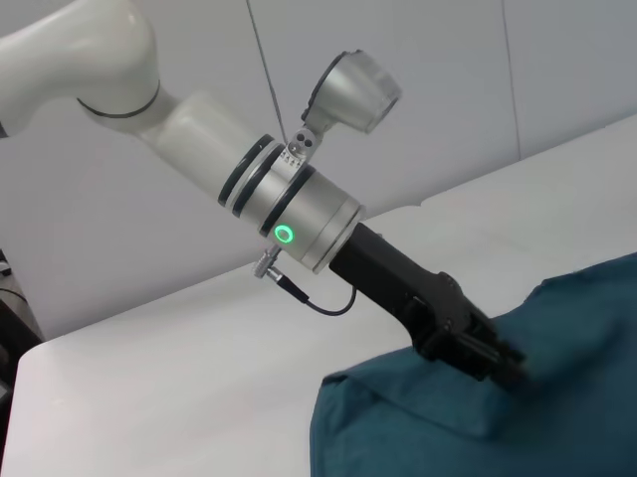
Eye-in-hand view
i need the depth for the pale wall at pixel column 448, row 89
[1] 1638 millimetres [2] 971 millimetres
2
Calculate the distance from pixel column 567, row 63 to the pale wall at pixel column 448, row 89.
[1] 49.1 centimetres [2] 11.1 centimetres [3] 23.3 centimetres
3
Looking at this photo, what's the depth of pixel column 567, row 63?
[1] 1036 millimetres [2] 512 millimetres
1
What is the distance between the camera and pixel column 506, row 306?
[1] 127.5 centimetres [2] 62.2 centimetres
2
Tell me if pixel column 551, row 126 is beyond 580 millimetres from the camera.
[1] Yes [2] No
1
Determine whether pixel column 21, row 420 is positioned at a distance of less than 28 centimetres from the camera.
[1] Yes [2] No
2
